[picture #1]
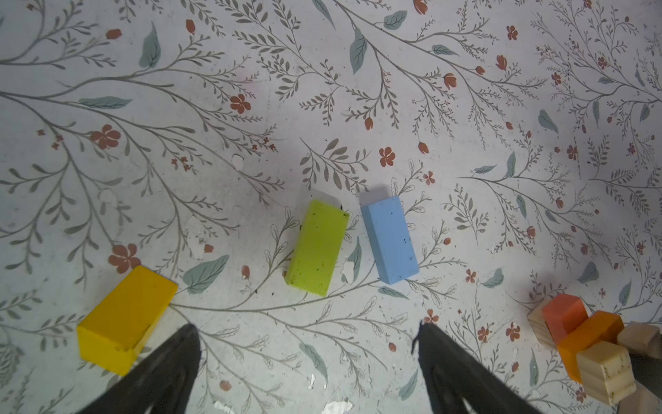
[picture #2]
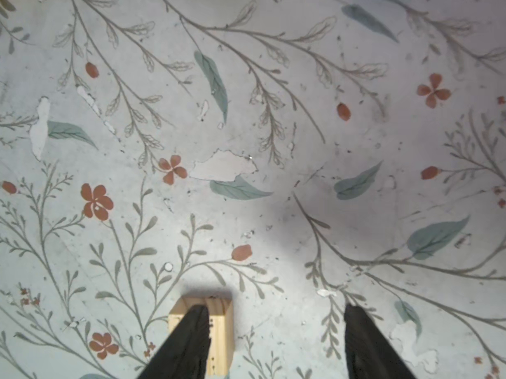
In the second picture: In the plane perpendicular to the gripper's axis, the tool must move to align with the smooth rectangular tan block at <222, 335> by 2.5 cm left and 4.3 cm down.
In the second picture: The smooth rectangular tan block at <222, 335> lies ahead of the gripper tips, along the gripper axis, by 2.4 cm.
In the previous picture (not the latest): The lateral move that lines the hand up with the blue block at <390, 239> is 6.3 cm right.
